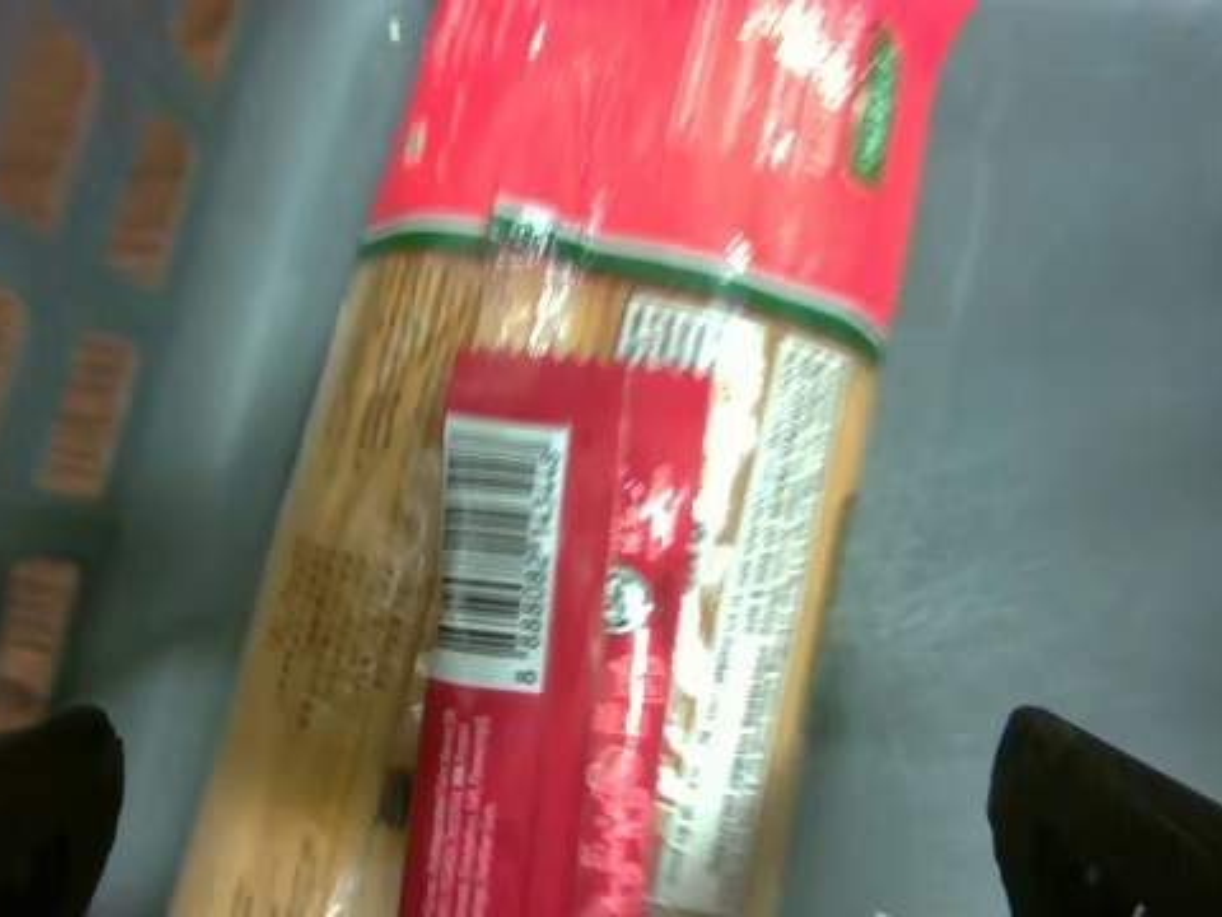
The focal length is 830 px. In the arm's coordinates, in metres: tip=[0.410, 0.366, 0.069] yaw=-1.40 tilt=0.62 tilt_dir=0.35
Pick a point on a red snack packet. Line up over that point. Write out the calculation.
Red snack packet: at (668, 398)
Where the gripper would land: (538, 747)
Gap right in the image ≈ 0.017 m
Gap up in the image ≈ 0.043 m
Image right, in the arm's axes = (cos(yaw), sin(yaw)) = (cos(-1.40), sin(-1.40)) = (0.170, -0.985)
Image up, in the arm's axes = (-sin(yaw), cos(yaw)) = (0.985, 0.170)
Move = gap right * image right + gap up * image up = 0.017 * (0.170, -0.985) + 0.043 * (0.985, 0.170) = (0.045, -0.009) m
Target = tip + move = (0.410, 0.366) + (0.045, -0.009) = (0.455, 0.357) m
Distance to move = sqrt(0.045^2 + (-0.009)^2) = 0.046 m
Already lined up (within 0.02 m)? 0.046 >= 0.02, so no
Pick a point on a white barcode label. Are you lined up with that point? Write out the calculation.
White barcode label: at (502, 457)
Where the gripper would land: (538, 747)
Gap right in the image ≈ -0.005 m
Gap up in the image ≈ 0.035 m
Image right, in the arm's axes = (cos(yaw), sin(yaw)) = (cos(-1.40), sin(-1.40)) = (0.170, -0.985)
Image up, in the arm's axes = (-sin(yaw), cos(yaw)) = (0.985, 0.170)
Move = gap right * image right + gap up * image up = -0.005 * (0.170, -0.985) + 0.035 * (0.985, 0.170) = (0.034, 0.011) m
Target = tip + move = (0.410, 0.366) + (0.034, 0.011) = (0.444, 0.377) m
Distance to move = sqrt(0.034^2 + 0.011^2) = 0.036 m
Lined up (within 0.02 m)? 0.036 >= 0.02, so no
